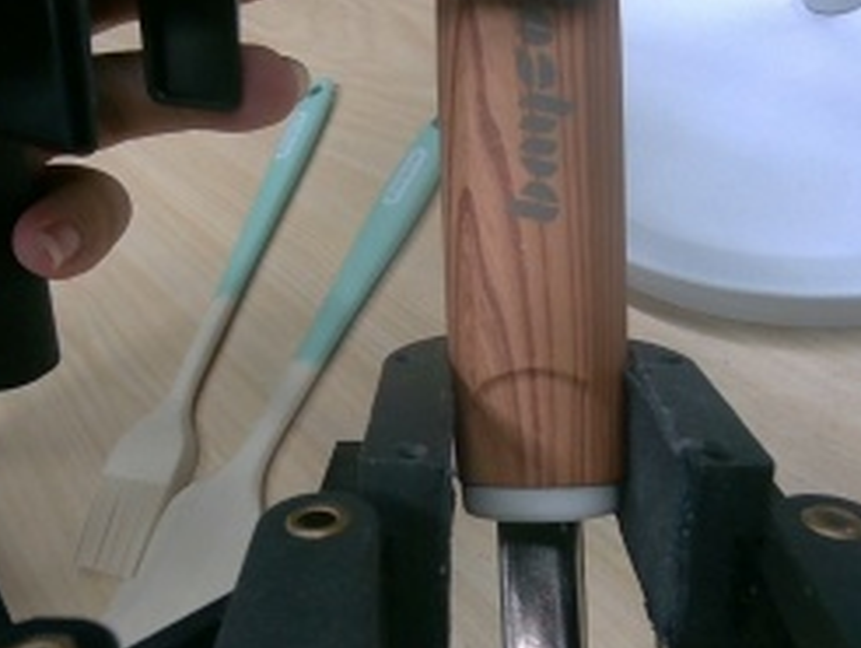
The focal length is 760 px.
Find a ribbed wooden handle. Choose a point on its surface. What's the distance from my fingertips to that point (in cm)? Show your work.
Where the fingertips would meet: at (527, 397), depth ≈ 11.2 cm
Ribbed wooden handle: at (526, 47), depth ≈ 8.5 cm
Forward = object depth - fingertip depth = 8.5 - 11.2 = -2.7 cm
Right of the fingertips ≈ -0.2 cm
Down from the fingertips ≈ -4.1 cm
Distance = √(forward² + right² + down²) = √((-2.7)² + (-0.2)² + (-4.1)²) = 4.9 cm
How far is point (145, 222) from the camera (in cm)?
32.0
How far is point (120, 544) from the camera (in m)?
0.233
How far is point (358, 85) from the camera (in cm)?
30.5
